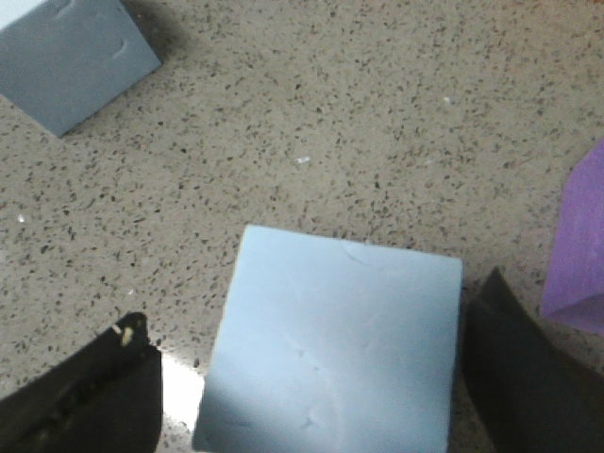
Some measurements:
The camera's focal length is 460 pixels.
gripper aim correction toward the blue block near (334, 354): Right 0.6 cm, down 0.3 cm
